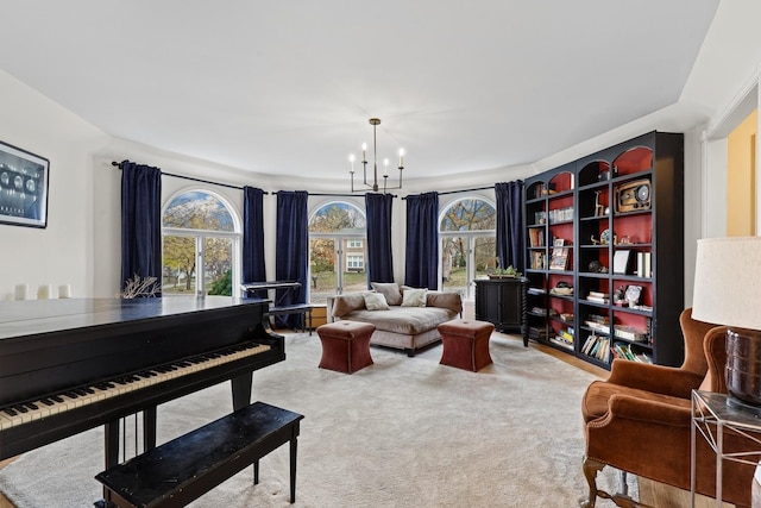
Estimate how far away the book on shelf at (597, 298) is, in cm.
420.3
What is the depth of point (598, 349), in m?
4.14
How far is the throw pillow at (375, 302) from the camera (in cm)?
544.5
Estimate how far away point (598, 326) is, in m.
4.18
